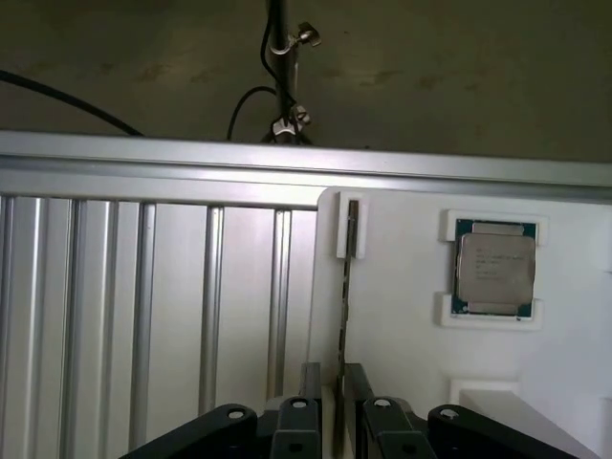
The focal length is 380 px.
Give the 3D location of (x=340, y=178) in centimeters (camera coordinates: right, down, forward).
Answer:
(2.1, -3.3, 22.4)

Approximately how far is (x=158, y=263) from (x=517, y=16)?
1.35 metres

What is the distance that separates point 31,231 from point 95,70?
1072mm

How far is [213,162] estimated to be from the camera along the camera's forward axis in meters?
0.22

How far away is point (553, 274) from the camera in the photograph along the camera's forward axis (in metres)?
0.22

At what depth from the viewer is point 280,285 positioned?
0.22m

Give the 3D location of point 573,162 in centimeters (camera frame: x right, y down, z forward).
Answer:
(16.3, -4.4, 22.7)

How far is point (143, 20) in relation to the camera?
1.08 metres

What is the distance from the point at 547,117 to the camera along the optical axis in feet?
3.64

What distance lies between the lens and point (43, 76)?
1064mm

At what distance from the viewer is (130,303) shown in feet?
0.71

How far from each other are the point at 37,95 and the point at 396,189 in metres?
1.23

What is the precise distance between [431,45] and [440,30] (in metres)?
0.06

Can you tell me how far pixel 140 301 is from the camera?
0.714 feet

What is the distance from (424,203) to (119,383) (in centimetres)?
20.4

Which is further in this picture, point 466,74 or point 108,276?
point 466,74

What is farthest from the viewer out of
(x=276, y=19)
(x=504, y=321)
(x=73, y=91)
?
(x=73, y=91)

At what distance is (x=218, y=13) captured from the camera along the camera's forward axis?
1091 mm

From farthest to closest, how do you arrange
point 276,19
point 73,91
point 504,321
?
1. point 73,91
2. point 276,19
3. point 504,321

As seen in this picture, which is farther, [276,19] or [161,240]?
[276,19]

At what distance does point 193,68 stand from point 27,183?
98.9 centimetres

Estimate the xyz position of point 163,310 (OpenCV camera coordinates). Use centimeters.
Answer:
(-8.2, 4.4, 21.7)
